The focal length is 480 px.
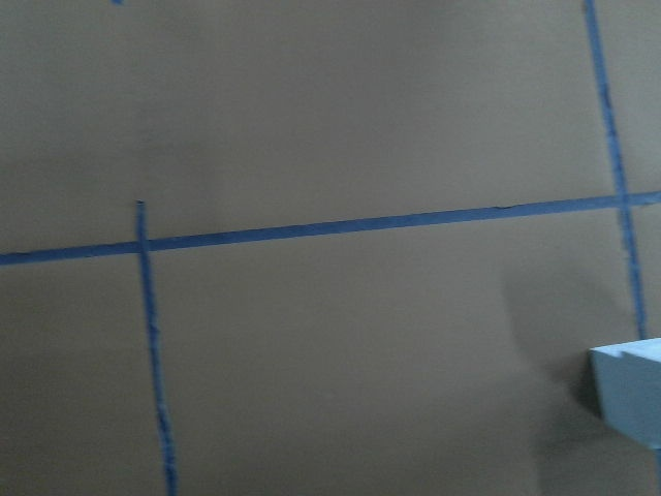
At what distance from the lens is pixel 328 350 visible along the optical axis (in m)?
0.394

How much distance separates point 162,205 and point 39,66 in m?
0.160

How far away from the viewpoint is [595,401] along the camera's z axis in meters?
0.387

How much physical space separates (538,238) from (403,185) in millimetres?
119

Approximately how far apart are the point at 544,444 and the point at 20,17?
1.860 ft

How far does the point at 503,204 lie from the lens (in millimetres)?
396

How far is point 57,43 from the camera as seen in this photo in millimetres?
408

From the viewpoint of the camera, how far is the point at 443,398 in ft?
1.282

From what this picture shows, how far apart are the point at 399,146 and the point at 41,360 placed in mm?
346

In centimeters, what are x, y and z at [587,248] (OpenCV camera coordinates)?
(21.0, -0.2, 39.3)

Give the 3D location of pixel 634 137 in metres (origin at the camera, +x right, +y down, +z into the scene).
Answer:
(0.251, -0.093, 0.396)

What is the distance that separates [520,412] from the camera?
0.389 metres

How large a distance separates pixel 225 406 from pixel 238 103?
0.824ft

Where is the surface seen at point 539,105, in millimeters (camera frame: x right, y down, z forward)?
(173, -120, 398)

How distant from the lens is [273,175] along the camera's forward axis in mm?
400

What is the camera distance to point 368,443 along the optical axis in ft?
1.282

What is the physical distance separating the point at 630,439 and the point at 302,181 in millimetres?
339

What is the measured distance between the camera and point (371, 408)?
15.42 inches
